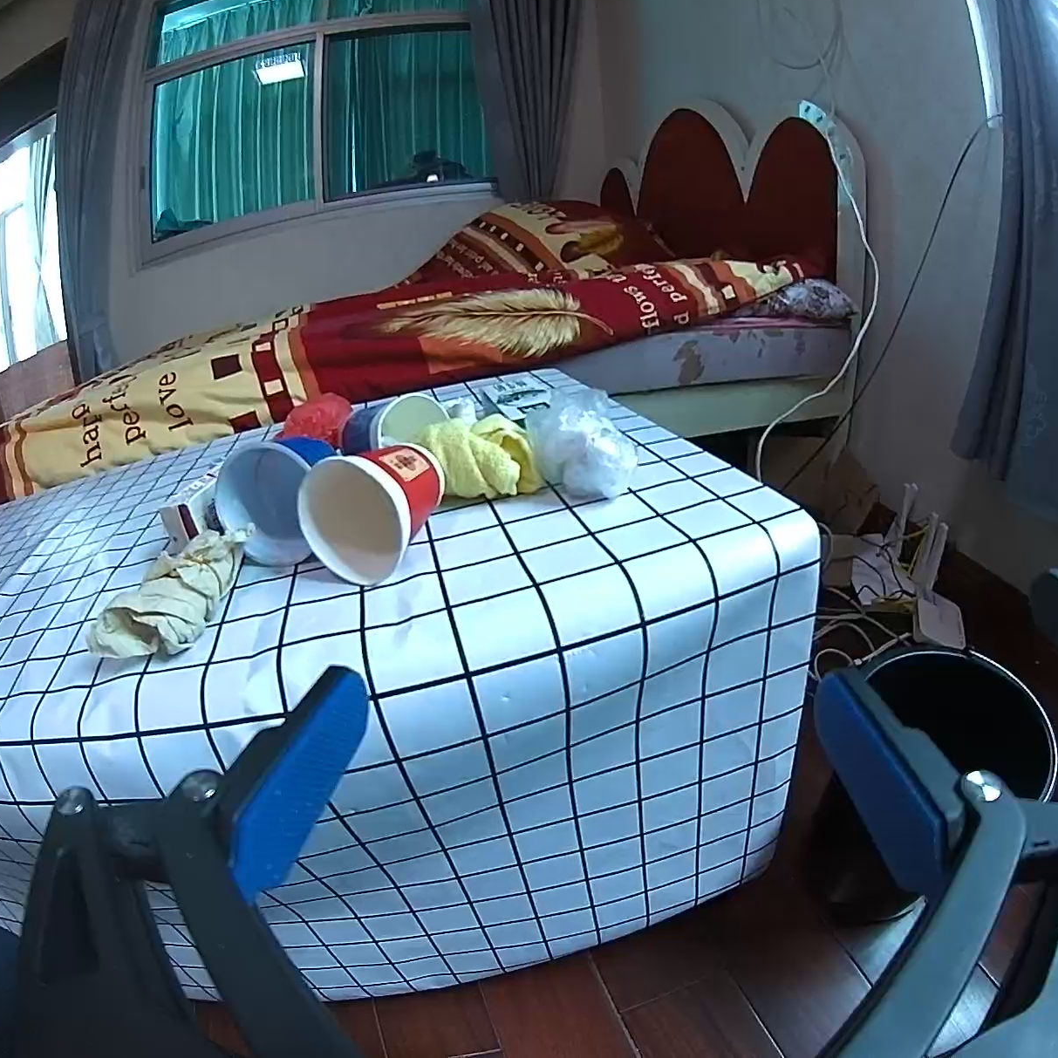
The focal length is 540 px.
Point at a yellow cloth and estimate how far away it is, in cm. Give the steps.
Position in the image: (488, 457)
Edge pixels: (474, 424), (482, 496)
Apparent size = sqrt((482 - 474)^2 + (496 - 424)^2) = 72 px
True size: about 5.0 cm
Distance from the camera = focal length * true size / apparent size = 540 * 5.0 / 72 = 37.5 cm
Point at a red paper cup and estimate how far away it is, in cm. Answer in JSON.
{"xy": [362, 508], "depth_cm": 27.0}
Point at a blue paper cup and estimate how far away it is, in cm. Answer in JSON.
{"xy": [260, 477], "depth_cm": 29.4}
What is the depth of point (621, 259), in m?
1.46
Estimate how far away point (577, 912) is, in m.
0.35
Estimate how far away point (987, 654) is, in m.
0.73
